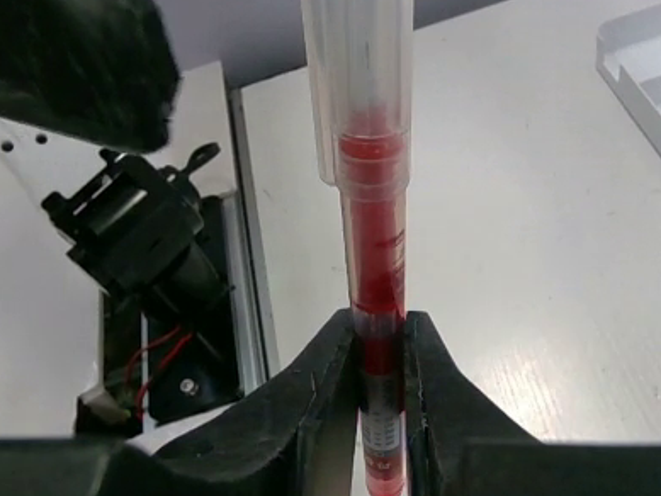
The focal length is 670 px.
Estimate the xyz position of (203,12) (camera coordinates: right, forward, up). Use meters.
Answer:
(-0.125, 0.675, 0.234)

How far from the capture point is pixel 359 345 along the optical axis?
0.409 feet

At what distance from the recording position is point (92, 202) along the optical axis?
1.399 ft

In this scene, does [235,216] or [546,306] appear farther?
[235,216]

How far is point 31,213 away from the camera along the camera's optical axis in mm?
670

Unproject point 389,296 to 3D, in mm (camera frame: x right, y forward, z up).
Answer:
(10, 114, -8)

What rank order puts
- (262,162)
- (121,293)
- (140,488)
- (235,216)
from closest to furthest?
1. (140,488)
2. (121,293)
3. (235,216)
4. (262,162)

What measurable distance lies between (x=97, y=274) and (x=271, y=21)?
1.202 ft

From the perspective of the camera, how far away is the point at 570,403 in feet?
1.350

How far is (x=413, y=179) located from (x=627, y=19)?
9.26 inches

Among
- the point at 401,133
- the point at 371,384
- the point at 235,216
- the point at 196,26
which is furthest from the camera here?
the point at 196,26

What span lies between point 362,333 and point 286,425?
39mm

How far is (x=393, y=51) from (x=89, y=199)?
0.379m

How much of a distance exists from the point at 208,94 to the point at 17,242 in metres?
0.227

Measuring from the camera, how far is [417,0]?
0.690m

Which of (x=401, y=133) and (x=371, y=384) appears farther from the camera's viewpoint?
(x=371, y=384)

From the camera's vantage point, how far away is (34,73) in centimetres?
6.5

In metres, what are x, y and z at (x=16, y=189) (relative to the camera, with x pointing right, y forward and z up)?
(-0.310, 0.699, 0.059)

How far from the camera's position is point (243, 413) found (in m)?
0.090

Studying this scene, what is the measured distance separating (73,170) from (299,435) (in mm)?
382

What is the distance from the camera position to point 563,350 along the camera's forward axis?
0.433 metres

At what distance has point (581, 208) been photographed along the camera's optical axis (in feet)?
1.616

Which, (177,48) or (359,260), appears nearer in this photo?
(359,260)
